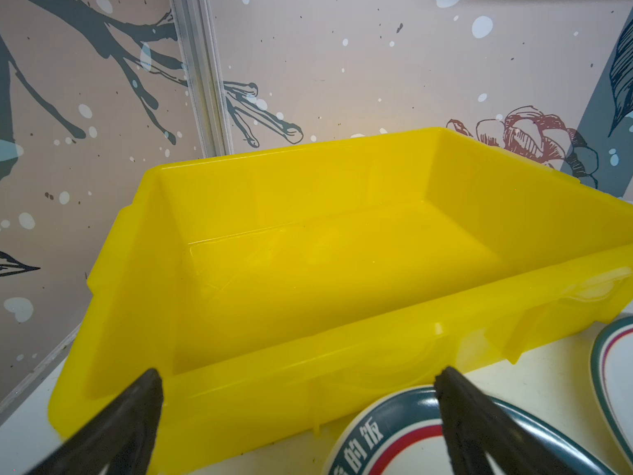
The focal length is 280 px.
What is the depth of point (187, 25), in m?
0.407
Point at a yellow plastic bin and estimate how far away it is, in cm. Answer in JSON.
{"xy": [300, 275], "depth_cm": 28.5}
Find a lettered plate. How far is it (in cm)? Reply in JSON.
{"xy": [624, 360], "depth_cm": 19.9}
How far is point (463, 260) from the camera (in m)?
0.294
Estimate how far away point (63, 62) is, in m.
0.271
